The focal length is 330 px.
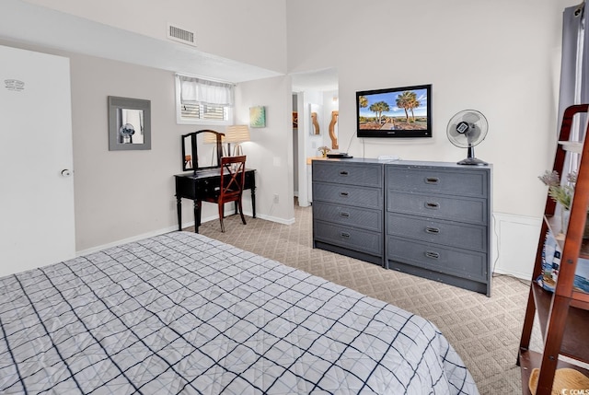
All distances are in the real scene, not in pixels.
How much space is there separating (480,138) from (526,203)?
75cm

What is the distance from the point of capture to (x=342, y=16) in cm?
405

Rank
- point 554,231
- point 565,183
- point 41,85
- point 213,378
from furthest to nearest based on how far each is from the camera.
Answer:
point 41,85
point 565,183
point 554,231
point 213,378

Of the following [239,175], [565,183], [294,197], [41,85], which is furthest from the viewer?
[294,197]

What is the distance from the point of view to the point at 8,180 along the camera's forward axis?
9.64ft

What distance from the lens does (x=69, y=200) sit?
336 cm

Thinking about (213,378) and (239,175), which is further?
(239,175)

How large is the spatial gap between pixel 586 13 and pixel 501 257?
208 centimetres

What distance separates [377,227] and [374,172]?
1.86 ft

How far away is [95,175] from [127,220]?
0.70 metres

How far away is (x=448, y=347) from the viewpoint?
1.36 metres

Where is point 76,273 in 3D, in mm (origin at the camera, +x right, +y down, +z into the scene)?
(-1141, 396, 1718)

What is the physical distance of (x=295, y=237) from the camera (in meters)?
4.52

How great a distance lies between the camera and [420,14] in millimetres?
3457

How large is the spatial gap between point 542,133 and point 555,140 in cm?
11

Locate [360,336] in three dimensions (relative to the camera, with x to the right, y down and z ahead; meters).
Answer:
(0.23, 0.49, 1.14)

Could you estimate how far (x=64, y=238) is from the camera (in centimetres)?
336

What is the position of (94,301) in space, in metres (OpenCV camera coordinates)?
(-0.87, 0.45, 1.42)

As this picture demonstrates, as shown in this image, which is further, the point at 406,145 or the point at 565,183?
the point at 406,145

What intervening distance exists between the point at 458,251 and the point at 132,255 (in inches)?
102

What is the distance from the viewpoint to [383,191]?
10.7ft

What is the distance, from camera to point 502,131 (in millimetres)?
3098

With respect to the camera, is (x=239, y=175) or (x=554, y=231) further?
(x=239, y=175)
